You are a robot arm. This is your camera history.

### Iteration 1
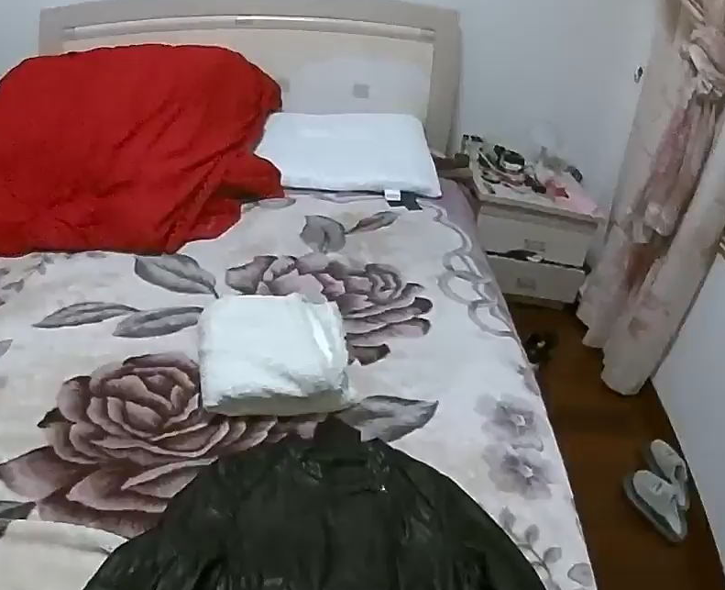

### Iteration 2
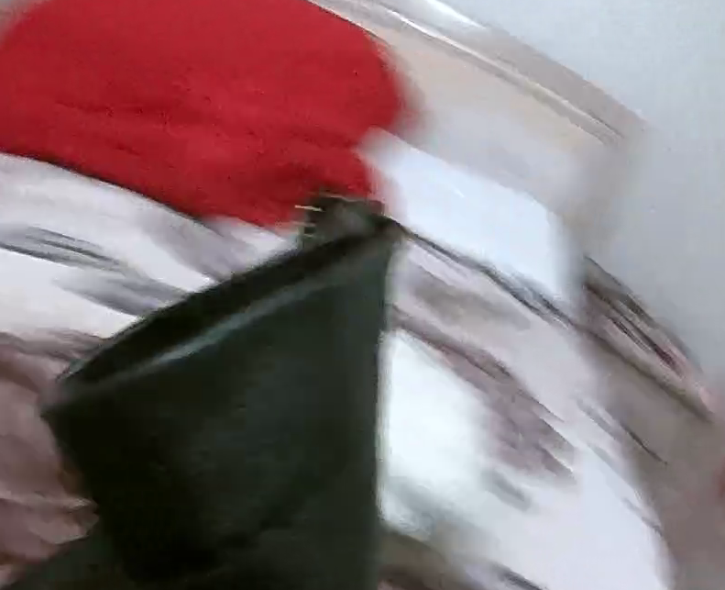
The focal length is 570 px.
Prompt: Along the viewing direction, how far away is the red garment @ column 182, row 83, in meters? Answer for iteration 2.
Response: 1.0 metres

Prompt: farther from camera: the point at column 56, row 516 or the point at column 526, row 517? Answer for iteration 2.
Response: the point at column 526, row 517

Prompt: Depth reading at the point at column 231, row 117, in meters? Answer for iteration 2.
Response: 1.0 metres

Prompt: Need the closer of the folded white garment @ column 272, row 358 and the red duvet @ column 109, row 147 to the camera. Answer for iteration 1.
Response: the folded white garment

